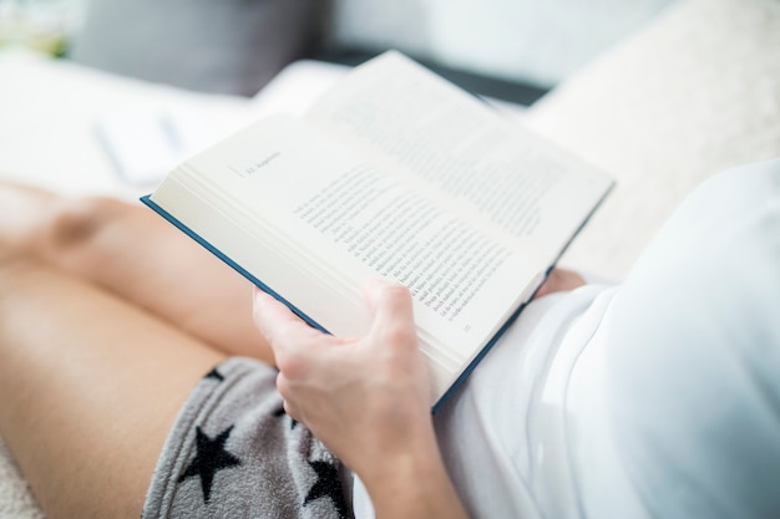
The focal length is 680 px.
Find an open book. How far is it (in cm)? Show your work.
Location: (390, 208)
Endpoints: (147, 197), (577, 227)
Size in the image = √((577 - 147)² + (227 - 197)²) = 431 px
True size ≈ 25.0 cm
Depth = focal length · true size / size in the image = 680 · 25.0 / 431 = 39.4 cm
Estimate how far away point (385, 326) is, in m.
0.325
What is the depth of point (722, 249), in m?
0.292
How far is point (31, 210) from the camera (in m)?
0.547
